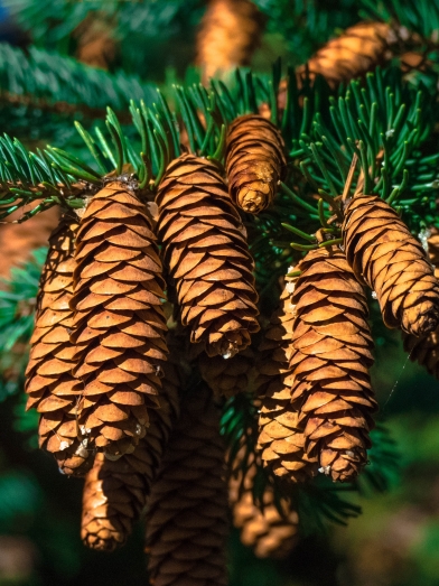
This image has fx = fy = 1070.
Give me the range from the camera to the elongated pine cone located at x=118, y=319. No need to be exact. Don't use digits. thirty-two centimetres
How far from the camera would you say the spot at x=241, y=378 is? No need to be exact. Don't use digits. thirty-five centimetres
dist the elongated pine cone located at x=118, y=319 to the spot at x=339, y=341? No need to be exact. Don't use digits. seven centimetres
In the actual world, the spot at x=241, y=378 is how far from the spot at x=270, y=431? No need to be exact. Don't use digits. two centimetres
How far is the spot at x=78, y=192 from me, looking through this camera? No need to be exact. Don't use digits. thirty-six centimetres
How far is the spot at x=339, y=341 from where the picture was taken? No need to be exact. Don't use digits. thirty-two centimetres
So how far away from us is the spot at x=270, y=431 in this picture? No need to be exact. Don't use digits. thirty-four centimetres
